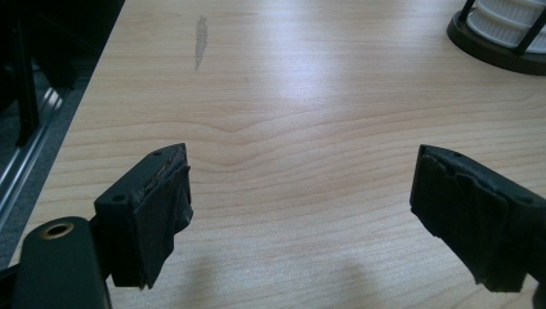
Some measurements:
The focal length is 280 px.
the camera and the point at x=347, y=224 less than 90 mm apart? Answer yes or no. no
depth of the point at x=473, y=124
Reply in plain English. From the lens, the point at x=473, y=124 is about 180 mm away.
How far away does the point at x=242, y=242 sit from the point where this was shot? Reply in plain English. The point at x=242, y=242 has a depth from the camera of 119 mm.
